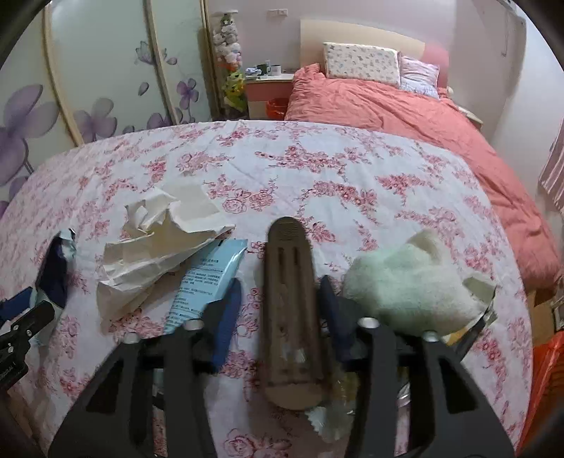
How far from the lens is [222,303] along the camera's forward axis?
92mm

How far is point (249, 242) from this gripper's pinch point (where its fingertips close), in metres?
0.042

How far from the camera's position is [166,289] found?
0.126 m

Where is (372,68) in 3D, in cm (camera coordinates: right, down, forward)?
(74.8, -133.2, 132.4)

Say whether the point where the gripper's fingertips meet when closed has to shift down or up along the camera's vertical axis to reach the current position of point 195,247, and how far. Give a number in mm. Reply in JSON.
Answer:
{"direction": "up", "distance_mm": 26}

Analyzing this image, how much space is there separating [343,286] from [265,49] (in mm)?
2216

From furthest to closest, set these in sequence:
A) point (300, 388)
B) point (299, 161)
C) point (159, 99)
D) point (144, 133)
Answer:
point (159, 99) → point (144, 133) → point (299, 161) → point (300, 388)

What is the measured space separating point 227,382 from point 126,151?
34.3 centimetres

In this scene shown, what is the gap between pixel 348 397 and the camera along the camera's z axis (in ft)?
0.218

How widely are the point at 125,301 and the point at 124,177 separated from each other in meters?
0.186

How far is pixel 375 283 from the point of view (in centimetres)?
9.7

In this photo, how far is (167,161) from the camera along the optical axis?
22.4 centimetres

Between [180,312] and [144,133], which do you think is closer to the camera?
[180,312]

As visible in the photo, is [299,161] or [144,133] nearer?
[299,161]

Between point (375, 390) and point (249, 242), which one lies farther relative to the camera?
point (249, 242)

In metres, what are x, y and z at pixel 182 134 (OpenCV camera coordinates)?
(-0.146, -0.137, 0.270)

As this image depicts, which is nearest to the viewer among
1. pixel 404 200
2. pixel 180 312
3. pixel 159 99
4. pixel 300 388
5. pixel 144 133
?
pixel 300 388

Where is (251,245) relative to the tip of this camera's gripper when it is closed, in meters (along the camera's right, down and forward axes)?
(-0.023, -0.025, 0.019)

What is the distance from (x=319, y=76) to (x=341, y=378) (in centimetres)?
176.8

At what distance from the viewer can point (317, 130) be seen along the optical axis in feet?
0.831

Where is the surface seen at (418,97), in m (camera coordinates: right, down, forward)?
(1.100, -1.065, 1.262)

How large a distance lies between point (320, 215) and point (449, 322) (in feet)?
0.390

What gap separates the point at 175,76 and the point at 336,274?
176.8 centimetres

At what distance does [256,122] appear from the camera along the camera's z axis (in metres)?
0.274

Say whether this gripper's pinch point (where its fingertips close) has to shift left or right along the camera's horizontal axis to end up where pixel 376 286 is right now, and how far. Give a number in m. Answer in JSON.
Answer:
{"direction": "right", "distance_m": 0.044}

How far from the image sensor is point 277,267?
116 mm

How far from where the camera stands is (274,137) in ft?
0.795
